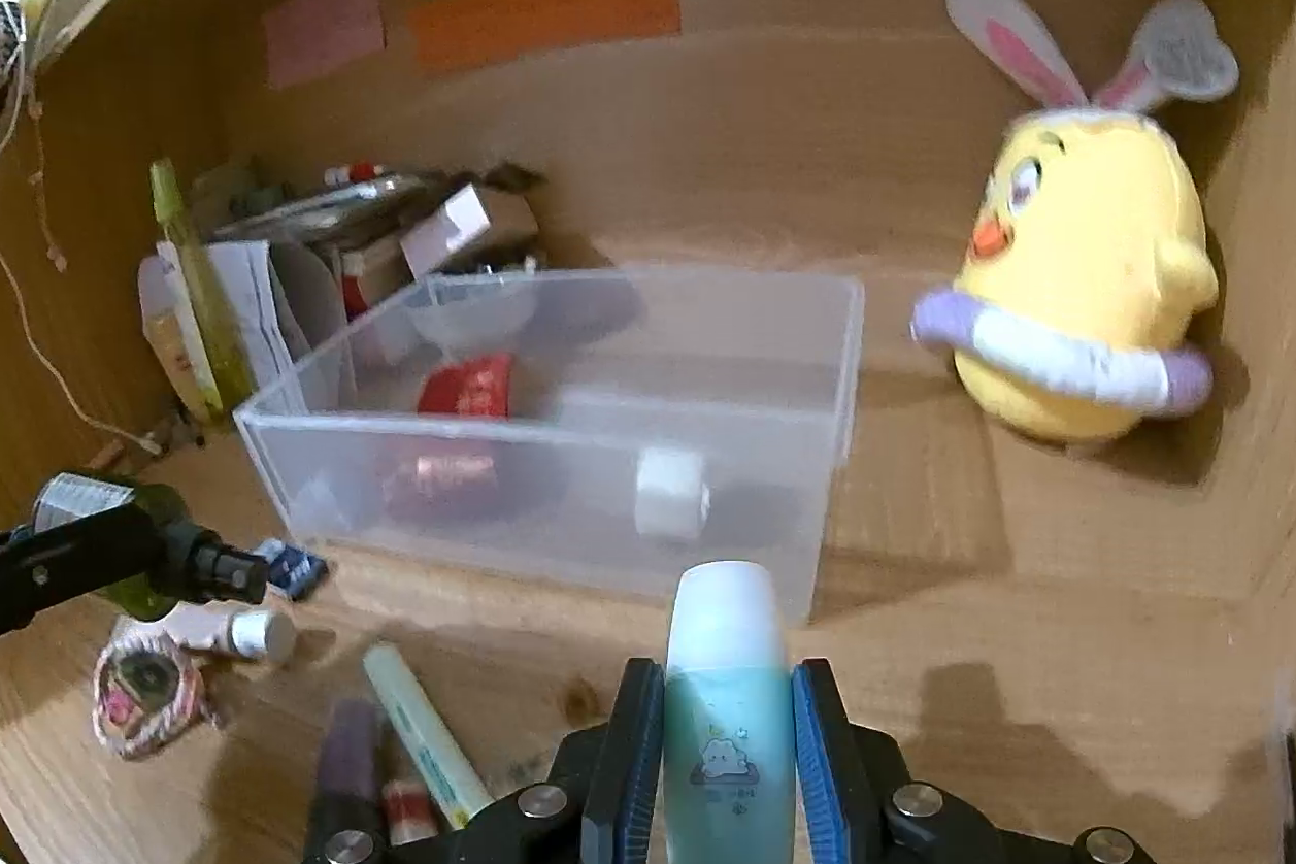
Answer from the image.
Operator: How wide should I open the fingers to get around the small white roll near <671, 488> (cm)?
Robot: roughly 2.4cm
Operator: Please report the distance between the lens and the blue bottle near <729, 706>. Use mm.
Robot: roughly 108mm
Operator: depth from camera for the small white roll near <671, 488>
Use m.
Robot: roughly 0.197m
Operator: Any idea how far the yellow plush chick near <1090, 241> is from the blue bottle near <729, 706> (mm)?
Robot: roughly 249mm
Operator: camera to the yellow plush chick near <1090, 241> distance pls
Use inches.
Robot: roughly 8.8in
